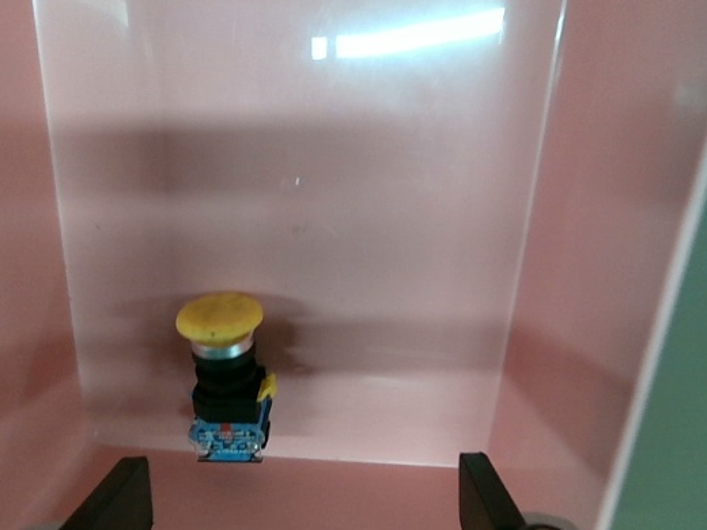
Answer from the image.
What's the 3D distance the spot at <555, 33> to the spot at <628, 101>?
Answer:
6.2 centimeters
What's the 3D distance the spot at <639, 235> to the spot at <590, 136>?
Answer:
5.0 centimeters
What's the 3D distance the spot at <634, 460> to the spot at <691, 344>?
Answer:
7.2 centimeters
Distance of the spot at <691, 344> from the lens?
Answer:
26.5 centimeters
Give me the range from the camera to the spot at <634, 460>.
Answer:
28.7 centimeters
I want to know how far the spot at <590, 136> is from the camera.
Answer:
19.6 centimeters
